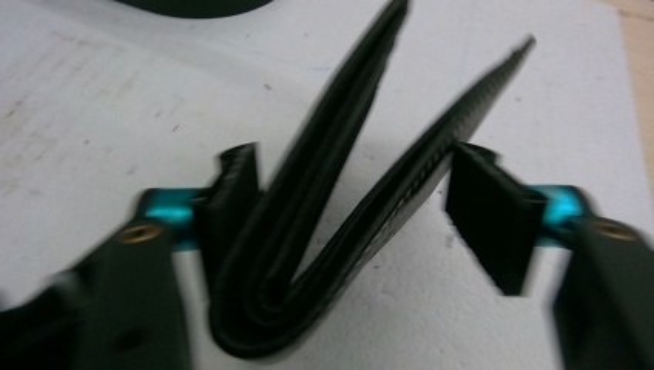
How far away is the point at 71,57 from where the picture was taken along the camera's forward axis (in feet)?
0.662

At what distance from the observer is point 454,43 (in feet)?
0.802

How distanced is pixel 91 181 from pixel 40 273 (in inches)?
1.80

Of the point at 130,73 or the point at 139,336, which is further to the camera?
the point at 130,73

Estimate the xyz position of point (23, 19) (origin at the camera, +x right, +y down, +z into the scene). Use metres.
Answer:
(-0.194, -0.106, 0.214)

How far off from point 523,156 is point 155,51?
236 mm

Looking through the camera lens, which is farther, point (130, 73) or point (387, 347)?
point (130, 73)

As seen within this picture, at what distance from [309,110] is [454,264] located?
0.381 ft

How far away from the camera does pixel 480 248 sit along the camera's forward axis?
0.297 feet

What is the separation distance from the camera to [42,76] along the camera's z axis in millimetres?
192

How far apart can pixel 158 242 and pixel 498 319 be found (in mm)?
146

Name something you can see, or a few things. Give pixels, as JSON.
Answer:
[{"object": "black folded leather wallet", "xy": [309, 176]}]

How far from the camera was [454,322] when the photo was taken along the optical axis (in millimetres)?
146

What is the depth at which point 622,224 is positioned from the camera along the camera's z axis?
2.77 inches

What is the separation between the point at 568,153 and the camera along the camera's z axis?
0.663ft

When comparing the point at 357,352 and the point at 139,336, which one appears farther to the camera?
the point at 357,352

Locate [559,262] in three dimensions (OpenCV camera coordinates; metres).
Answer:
(0.115, 0.039, 0.164)

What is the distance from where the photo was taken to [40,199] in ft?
0.511
